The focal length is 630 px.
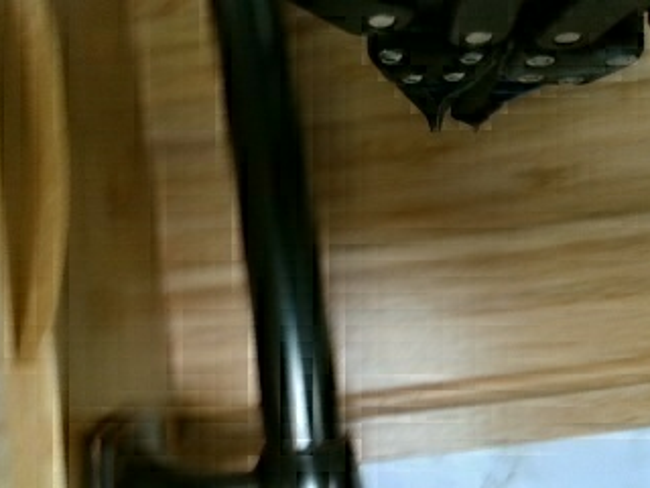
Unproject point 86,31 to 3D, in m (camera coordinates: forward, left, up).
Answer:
(0.197, 0.075, 0.066)

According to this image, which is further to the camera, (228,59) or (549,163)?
(549,163)

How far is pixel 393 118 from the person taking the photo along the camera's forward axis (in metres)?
0.237

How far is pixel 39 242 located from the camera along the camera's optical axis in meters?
0.153

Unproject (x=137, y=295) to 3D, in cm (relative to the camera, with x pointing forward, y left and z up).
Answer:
(20.8, 6.2, -1.7)

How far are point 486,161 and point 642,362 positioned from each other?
9.1cm

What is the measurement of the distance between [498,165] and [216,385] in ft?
0.437

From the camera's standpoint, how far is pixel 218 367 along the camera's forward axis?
0.235m

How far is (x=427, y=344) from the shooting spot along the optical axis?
0.228 meters

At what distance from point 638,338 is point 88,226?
0.619ft

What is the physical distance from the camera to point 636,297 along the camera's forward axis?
22.6 centimetres

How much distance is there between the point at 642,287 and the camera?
0.226 metres

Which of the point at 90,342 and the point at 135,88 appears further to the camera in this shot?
the point at 135,88

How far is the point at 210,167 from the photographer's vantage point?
24.3 cm

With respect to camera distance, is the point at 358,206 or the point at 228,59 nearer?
the point at 228,59

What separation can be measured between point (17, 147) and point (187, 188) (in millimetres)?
90

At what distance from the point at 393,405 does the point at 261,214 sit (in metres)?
0.093

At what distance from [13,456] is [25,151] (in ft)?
0.237

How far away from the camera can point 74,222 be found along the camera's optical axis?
6.49 inches

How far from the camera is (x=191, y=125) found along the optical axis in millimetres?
244

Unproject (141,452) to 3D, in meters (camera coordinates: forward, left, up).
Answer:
(0.171, 0.050, -0.056)
